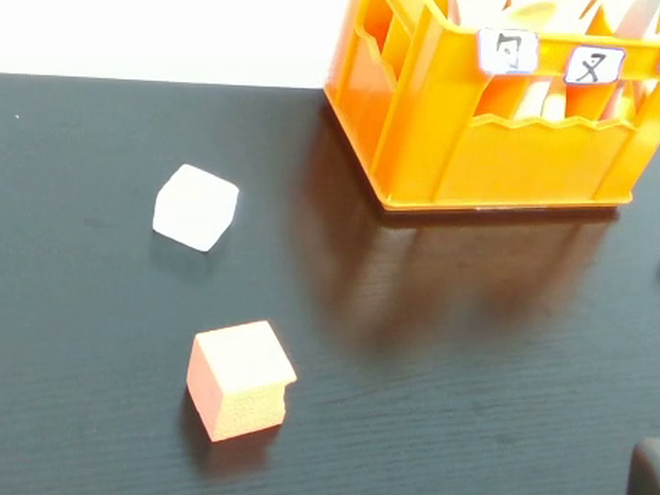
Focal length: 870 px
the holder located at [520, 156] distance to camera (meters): 0.578
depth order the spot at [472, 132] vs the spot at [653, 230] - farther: spot at [653, 230]
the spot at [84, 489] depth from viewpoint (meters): 0.379
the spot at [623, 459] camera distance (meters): 0.466
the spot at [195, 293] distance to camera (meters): 0.486
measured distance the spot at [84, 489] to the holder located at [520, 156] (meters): 0.348
